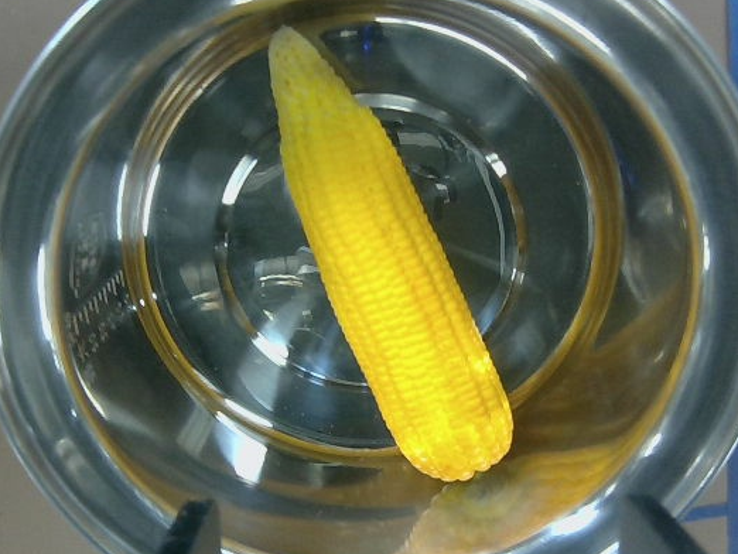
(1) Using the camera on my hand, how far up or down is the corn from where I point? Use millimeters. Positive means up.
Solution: 41
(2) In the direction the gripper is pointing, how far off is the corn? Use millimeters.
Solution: 77
